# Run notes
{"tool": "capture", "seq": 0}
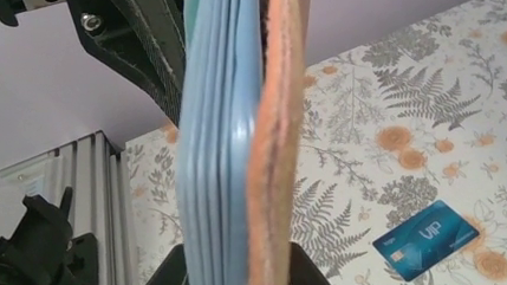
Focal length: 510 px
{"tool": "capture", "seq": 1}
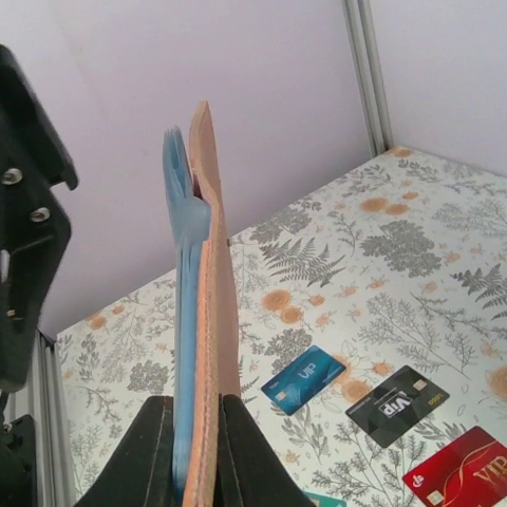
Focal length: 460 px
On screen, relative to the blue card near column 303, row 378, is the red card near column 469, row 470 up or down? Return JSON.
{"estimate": "down"}
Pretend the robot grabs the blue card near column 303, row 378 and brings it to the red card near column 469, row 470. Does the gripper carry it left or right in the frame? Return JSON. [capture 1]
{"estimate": "right"}
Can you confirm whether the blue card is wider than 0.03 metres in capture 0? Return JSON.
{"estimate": true}
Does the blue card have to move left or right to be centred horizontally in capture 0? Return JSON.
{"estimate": "left"}
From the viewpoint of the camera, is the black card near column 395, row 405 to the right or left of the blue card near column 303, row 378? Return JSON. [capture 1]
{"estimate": "right"}
